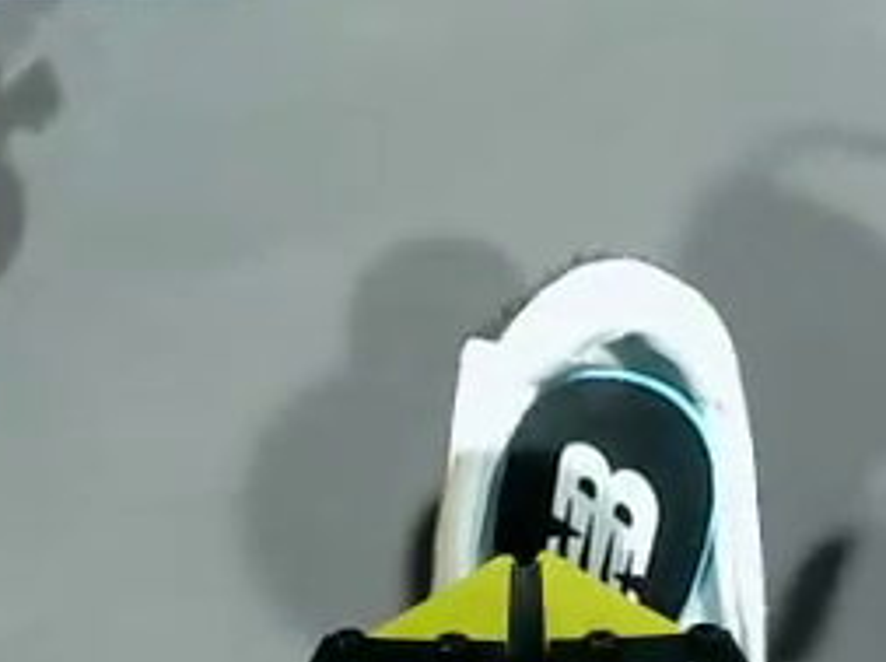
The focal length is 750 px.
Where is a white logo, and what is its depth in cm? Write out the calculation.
Position in the image: (607, 509)
Opposite edges: (555, 503), (657, 528)
Size in the image = √((657 - 555)² + (528 - 503)²) = 105 px
True size ≈ 2.8 cm
Depth = focal length · true size / size in the image = 750 · 2.8 / 105 = 20.0 cm
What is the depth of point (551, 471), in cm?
19.3
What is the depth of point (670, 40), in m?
0.310
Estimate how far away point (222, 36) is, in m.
0.302
